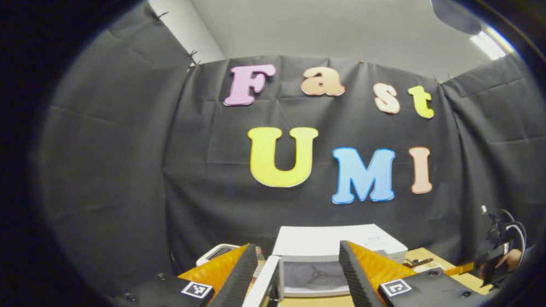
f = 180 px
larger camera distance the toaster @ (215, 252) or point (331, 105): Point (331, 105)
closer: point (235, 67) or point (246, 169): Point (246, 169)
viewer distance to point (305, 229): 64 centimeters
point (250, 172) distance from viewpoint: 85 centimeters
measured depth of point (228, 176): 86 centimeters
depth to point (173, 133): 94 centimeters
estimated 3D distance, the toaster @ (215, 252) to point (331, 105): 98 centimeters
